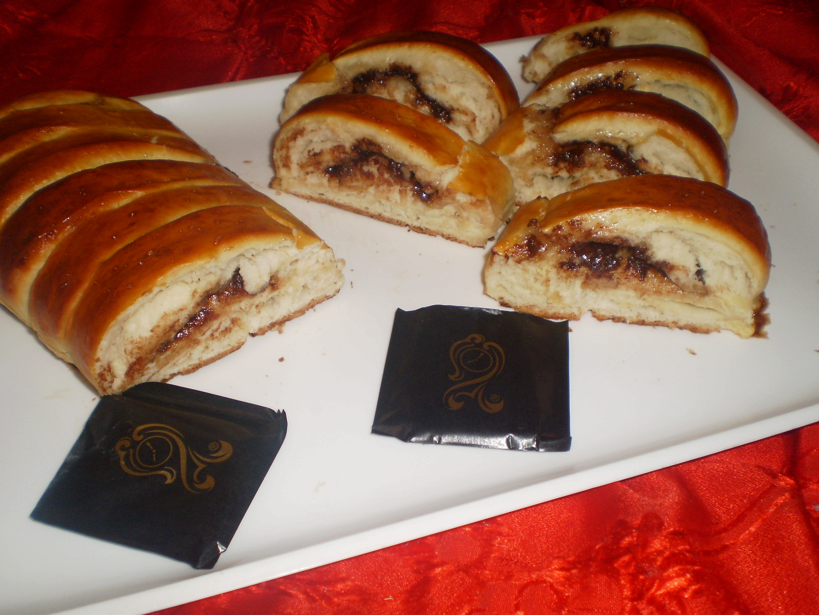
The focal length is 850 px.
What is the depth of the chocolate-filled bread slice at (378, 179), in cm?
30.9
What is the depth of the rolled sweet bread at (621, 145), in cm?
30.6
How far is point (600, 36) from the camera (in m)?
0.370
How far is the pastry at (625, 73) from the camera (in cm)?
33.6
